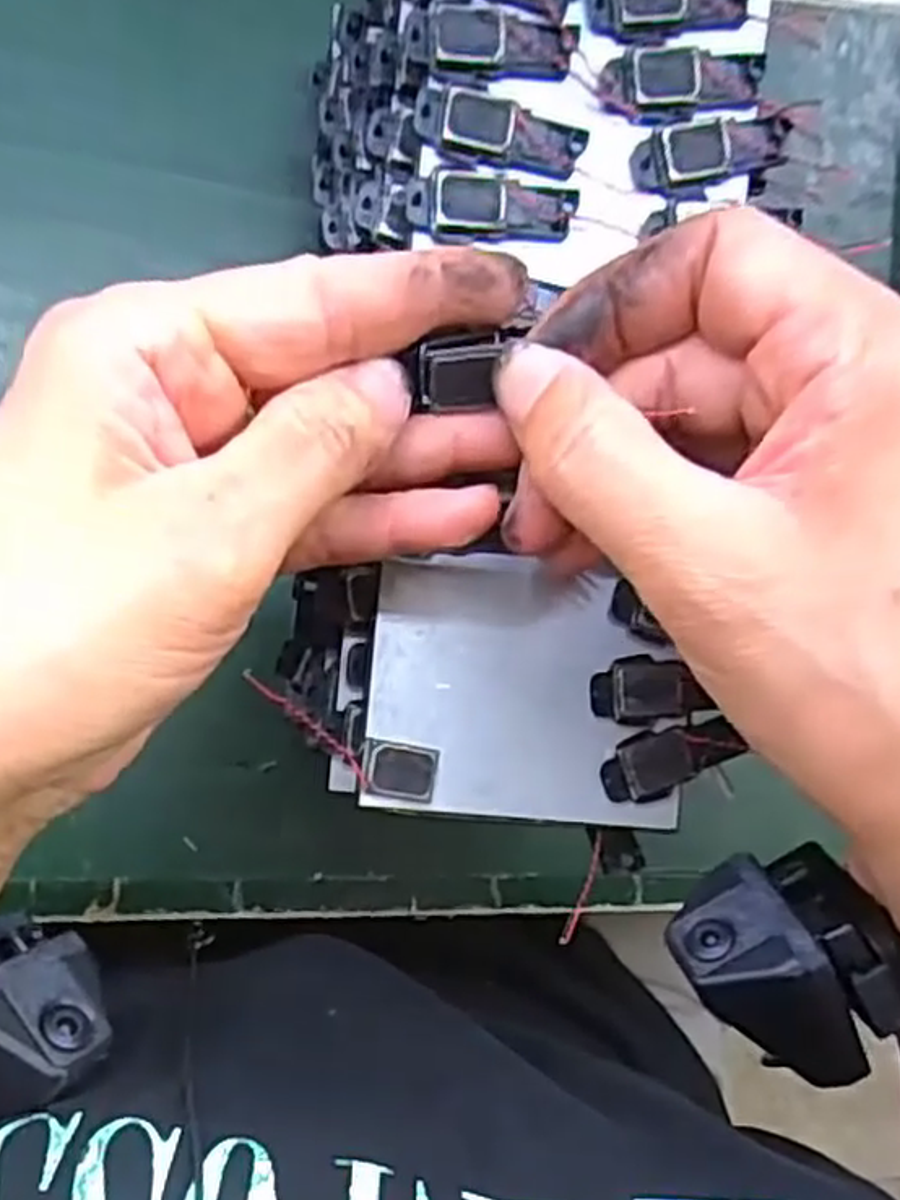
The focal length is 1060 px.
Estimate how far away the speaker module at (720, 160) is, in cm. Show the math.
Edges: (629, 166), (788, 140)
True span ≈ 3.8 cm
Apparent span = √((788 - 629)² + (166 - 140)²) = 161 px
Distance = focal length · true span / apparent span = 1060 · 3.8 / 161 = 25.0 cm
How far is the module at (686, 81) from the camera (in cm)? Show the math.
Edges: (596, 85), (758, 85)
True span ≈ 3.8 cm
Apparent span = 758 - 596 = 162 px
Distance = focal length · true span / apparent span = 1060 · 3.8 / 162 = 24.9 cm
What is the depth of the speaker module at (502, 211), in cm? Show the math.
Edges: (406, 205), (578, 205)
True span ≈ 4.0 cm
Apparent span = 578 - 406 = 172 px
Distance = focal length · true span / apparent span = 1060 · 4.0 / 172 = 24.7 cm
